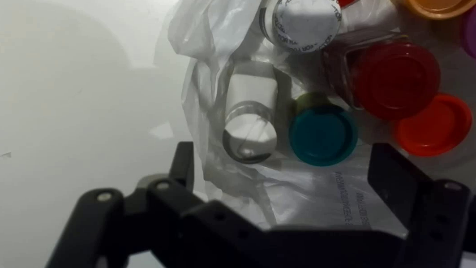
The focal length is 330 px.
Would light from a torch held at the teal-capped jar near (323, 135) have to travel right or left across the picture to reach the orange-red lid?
Right
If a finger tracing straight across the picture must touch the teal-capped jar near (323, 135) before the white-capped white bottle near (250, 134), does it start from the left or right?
Right
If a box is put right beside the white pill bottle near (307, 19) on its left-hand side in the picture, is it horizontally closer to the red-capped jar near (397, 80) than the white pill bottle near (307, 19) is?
No
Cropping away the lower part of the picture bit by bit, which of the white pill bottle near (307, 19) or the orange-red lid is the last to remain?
The white pill bottle
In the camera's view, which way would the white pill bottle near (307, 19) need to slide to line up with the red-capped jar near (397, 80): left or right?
Right
